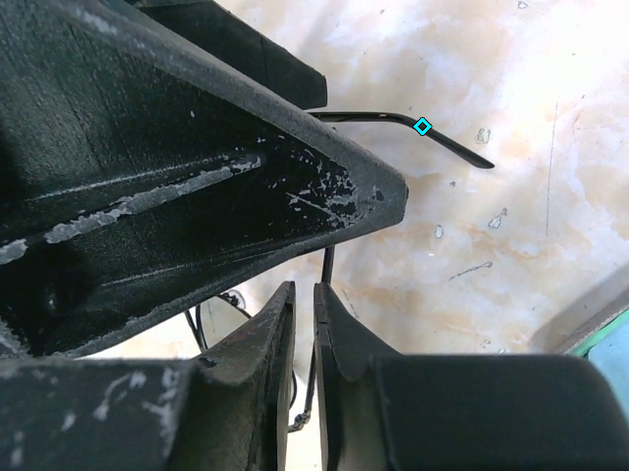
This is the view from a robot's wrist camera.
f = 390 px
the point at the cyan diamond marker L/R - right
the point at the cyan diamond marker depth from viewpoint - 18.1 centimetres
